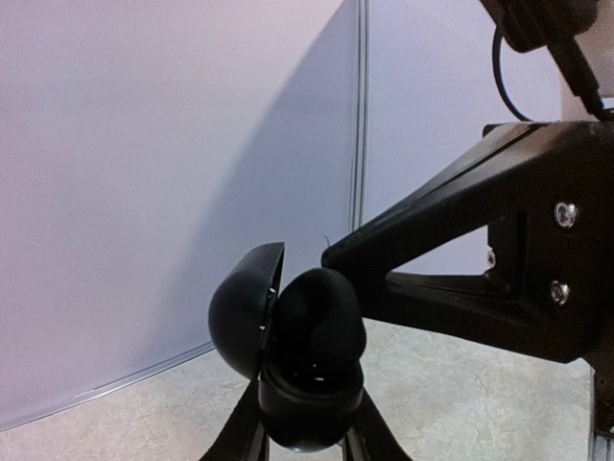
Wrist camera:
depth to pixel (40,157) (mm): 360
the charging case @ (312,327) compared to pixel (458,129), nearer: charging case @ (312,327)
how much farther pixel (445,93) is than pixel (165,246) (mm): 173
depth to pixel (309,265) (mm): 866
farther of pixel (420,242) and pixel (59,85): pixel (59,85)
